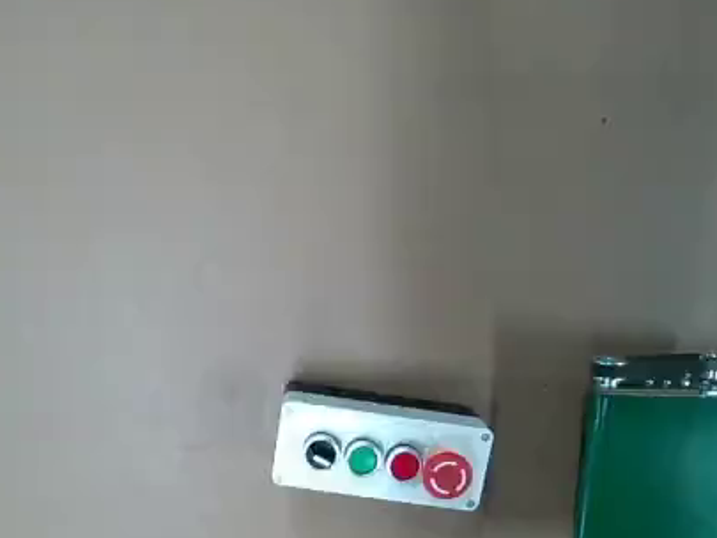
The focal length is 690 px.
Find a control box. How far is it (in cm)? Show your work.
Position in the image: (347, 443)
Opposite edges: (279, 432), (488, 462)
Size in the image = √((488 − 279)² + (462 − 432)²) = 211 px
Real size ≈ 16.9 cm
Depth = focal length × real size / size in the image = 690 × 16.9 / 211 = 55.3 cm
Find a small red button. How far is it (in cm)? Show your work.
Position in the image: (447, 469)
Opposite edges: (424, 475), (471, 475)
Size in the image = 471 − 424 = 47 px
Real size ≈ 3.7 cm
Depth = focal length × real size / size in the image = 690 × 3.7 / 47 = 54.3 cm
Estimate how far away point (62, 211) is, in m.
0.572
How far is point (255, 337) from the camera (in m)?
0.596
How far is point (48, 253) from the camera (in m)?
0.580
